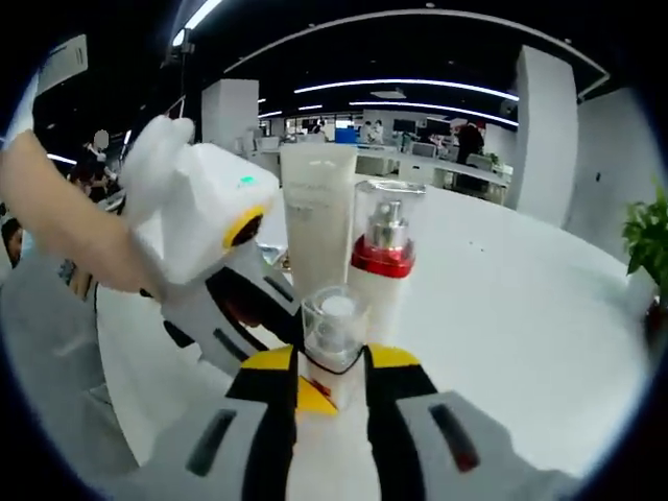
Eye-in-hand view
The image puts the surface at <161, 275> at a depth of 7.6 centimeters.
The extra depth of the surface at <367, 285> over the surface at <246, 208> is 3.8 centimeters.
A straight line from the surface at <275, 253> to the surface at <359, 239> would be 26.7 centimeters long.
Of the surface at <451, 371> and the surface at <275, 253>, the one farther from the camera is the surface at <275, 253>.
